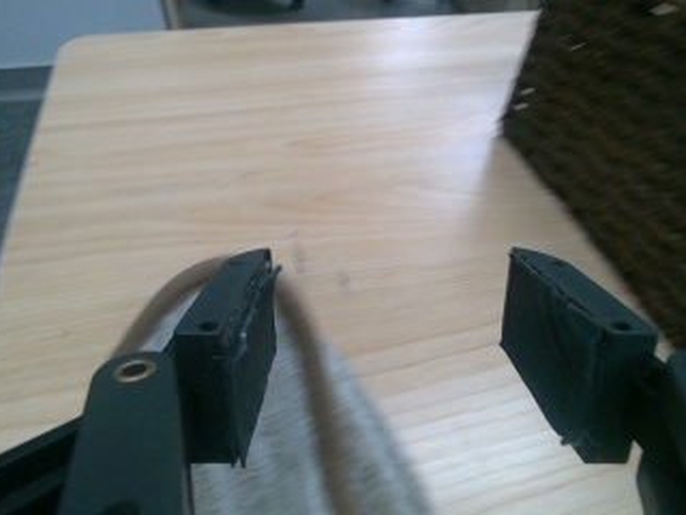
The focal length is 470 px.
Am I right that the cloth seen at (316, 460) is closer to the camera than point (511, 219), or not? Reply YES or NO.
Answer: YES.
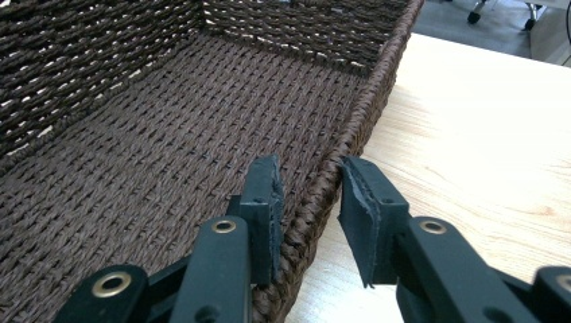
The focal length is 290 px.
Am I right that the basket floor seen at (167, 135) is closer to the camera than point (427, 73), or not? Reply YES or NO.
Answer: YES.
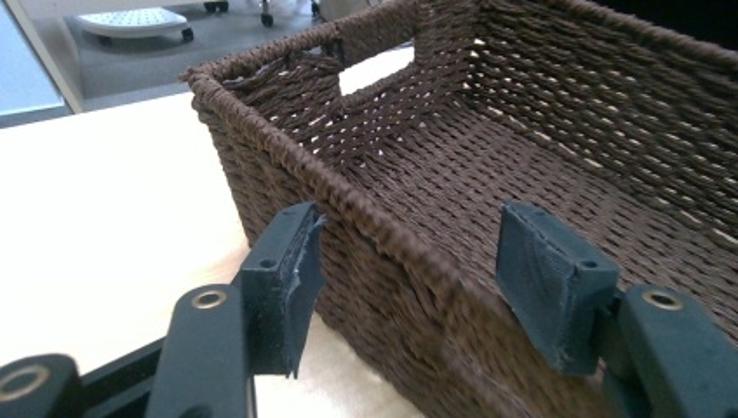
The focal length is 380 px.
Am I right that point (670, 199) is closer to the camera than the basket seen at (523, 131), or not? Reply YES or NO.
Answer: YES.
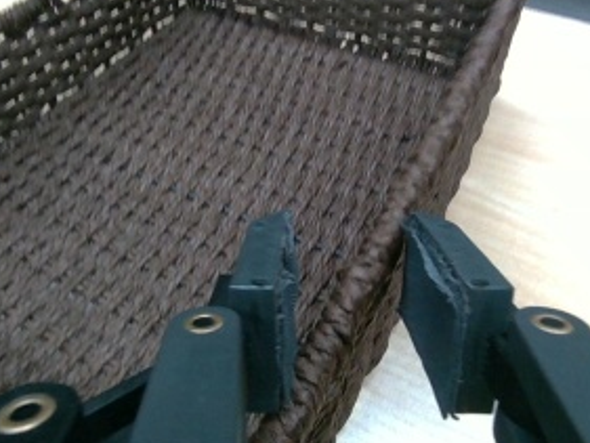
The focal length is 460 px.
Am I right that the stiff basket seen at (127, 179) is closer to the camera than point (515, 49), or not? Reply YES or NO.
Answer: YES.
